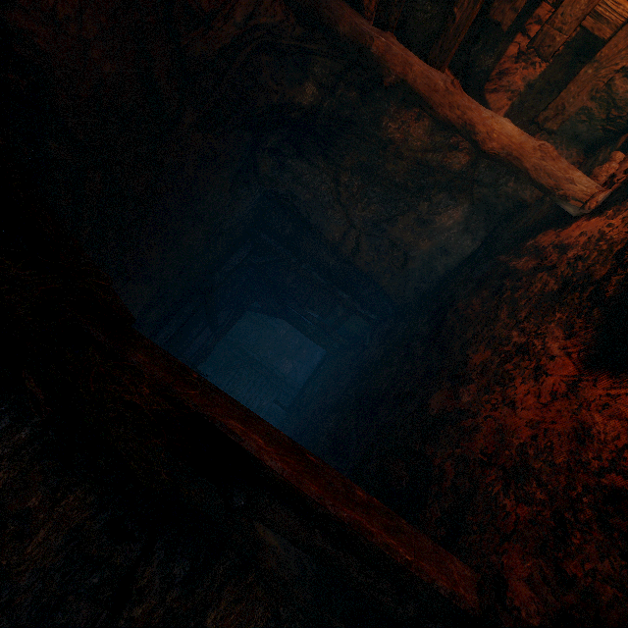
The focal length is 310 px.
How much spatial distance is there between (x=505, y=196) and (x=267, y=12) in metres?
4.09

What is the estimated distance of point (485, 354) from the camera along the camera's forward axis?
3.35m

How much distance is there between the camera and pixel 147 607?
187 cm

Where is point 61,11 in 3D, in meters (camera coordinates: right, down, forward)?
(-1.89, -2.27, 2.35)

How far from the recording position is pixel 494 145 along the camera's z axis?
345 cm

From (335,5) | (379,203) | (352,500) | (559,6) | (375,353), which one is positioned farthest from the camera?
(375,353)

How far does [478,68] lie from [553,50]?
100cm

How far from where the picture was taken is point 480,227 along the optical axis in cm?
565

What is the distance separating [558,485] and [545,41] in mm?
3705

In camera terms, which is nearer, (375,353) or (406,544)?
(406,544)

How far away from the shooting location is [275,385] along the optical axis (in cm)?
1539

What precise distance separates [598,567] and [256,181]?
22.6 ft

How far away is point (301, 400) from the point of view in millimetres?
12062

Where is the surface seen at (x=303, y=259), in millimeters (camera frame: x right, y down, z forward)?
(-292, -1545, 8906)

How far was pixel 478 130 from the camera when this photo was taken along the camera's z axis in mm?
3449

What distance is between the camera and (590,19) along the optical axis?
2668mm

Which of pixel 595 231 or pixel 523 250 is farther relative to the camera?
pixel 523 250

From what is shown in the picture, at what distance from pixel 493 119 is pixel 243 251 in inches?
249

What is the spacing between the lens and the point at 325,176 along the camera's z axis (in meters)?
6.15

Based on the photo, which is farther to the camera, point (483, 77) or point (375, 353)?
point (375, 353)

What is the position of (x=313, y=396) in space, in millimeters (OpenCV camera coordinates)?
(-18, 3097, 11727)

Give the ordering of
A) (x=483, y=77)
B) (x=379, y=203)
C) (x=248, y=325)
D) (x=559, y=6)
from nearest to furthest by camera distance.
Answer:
(x=559, y=6)
(x=483, y=77)
(x=379, y=203)
(x=248, y=325)

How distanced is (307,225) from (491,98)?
15.2 ft
